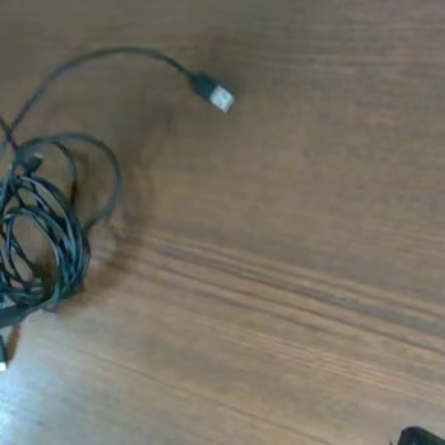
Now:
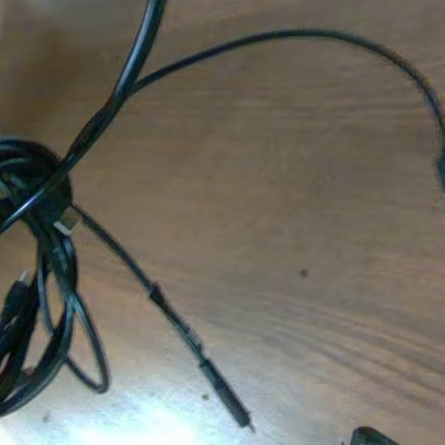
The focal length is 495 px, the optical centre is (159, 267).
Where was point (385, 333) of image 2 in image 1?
[142, 235]
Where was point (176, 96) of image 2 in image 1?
out of view
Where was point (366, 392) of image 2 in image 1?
[128, 285]
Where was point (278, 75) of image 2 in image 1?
[57, 20]
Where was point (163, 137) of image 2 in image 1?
out of view
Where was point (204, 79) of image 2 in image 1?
out of view
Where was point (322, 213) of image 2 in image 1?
[93, 140]
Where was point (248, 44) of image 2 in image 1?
out of view
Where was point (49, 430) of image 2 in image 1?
out of view
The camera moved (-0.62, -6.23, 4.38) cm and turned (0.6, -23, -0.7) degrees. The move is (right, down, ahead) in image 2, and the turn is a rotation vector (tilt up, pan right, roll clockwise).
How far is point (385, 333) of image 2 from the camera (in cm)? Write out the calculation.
Match in image 1: (142, 235)
Lens distortion: small
With the camera's turn undone = (142, 235) rotated by (-0.6, 23, 0.7) degrees = (350, 239)
Shift in y = 239 - 333 = -94 px
Pixels from centre = 239 - 267 = -28 px
Depth = (focal length * move down - pixels from centre * move ahead) / shift = (495 * (-6.23) - (-28) * 4.38) / (-94) = (-3083.85 - (-122.64)) / (-94) = -2961.21 / (-94) = 31.5 cm
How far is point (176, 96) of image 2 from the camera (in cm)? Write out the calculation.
Match in image 1: out of view, so can't triangulate
Depth ≈ 49.6 cm
